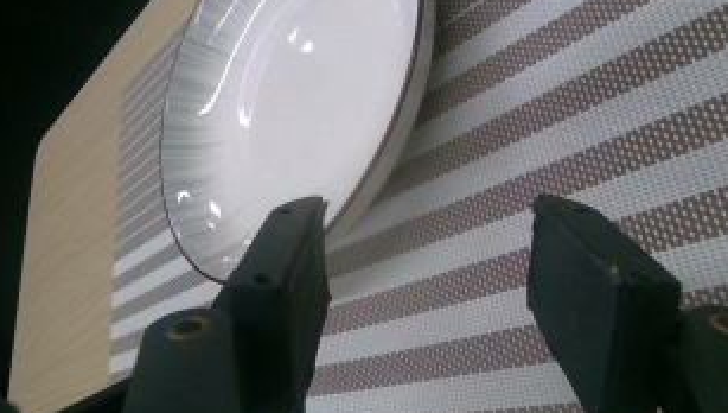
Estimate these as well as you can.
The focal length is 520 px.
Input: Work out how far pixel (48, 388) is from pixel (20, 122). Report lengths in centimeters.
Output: ~103.4cm
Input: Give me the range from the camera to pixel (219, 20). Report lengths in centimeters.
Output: ~28.3cm
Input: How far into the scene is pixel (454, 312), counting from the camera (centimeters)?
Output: ~17.7cm
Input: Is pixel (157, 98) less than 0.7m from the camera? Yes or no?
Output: yes
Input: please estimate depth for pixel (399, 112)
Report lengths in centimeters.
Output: ~16.5cm
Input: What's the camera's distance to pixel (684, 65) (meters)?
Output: ~0.136m
